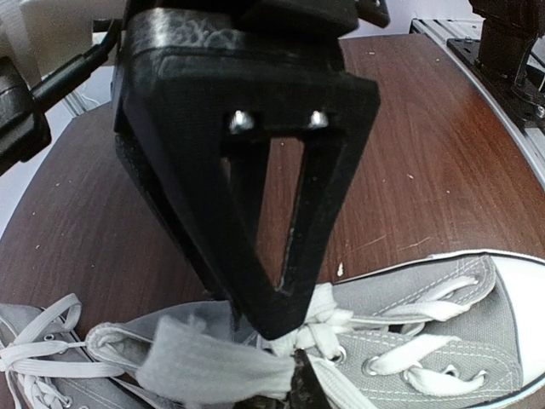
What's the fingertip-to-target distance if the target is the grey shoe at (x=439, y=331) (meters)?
0.066
